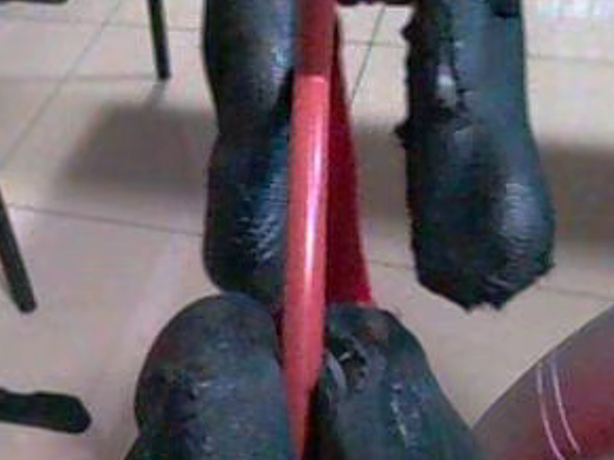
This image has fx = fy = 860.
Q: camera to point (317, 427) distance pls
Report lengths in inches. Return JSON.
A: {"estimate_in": 3.0}
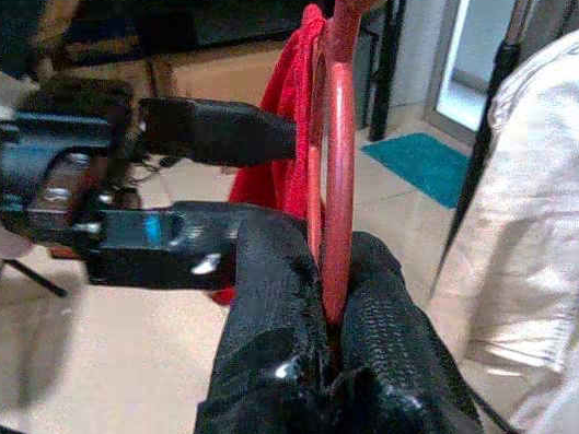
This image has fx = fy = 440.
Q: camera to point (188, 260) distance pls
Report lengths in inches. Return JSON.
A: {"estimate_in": 4.7}
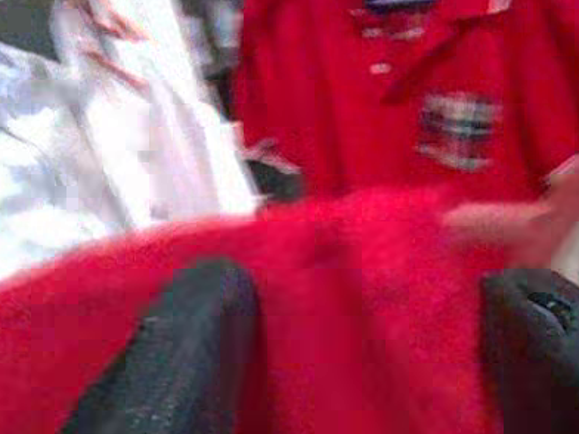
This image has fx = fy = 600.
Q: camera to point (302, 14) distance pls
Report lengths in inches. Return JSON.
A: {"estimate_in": 26.4}
